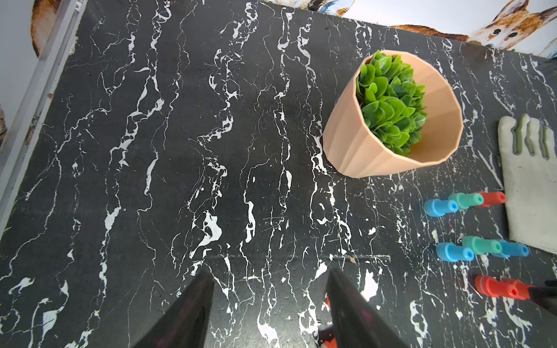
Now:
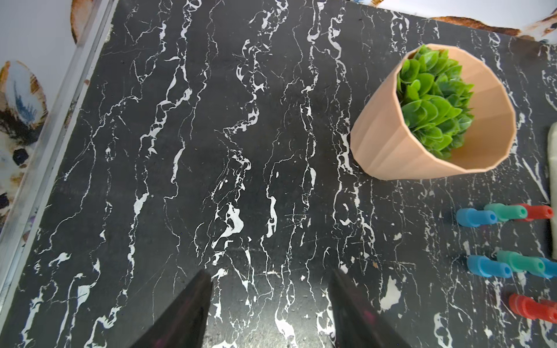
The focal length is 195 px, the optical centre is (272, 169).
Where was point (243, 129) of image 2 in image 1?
[218, 136]
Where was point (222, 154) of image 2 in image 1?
[197, 163]
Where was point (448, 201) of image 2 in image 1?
[416, 193]
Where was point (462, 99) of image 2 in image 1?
[415, 99]
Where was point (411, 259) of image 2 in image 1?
[385, 251]
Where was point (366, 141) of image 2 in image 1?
[335, 142]
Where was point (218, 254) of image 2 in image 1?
[196, 264]
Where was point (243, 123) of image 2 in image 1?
[217, 131]
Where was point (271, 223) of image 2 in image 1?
[249, 227]
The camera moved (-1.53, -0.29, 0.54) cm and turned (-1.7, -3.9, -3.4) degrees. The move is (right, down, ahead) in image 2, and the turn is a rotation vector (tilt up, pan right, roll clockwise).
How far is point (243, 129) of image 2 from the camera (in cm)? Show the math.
Same point in image 1: (218, 136)
Lens distortion: small
With the camera's turn undone = (218, 136) rotated by (1.7, 3.9, 3.4) degrees = (234, 128)
Shift in x = 234 - 243 = -9 px, too small to triangulate
Depth ~ 29.1 cm
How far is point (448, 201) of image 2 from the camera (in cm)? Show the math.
Same point in image 1: (416, 193)
Lens distortion: small
With the camera's turn undone = (416, 193) rotated by (1.7, 3.9, 3.4) degrees = (435, 198)
Shift in x = 435 - 448 = -13 px
Pixels from centre = 435 - 272 = 163 px
Depth = (focal length * move right - pixels from centre * move ahead) / shift = (195 * (-1.53) - 163 * 0.54) / (-13) = (-298.35 - 88.02) / (-13) = -386.37 / (-13) = 29.7 cm
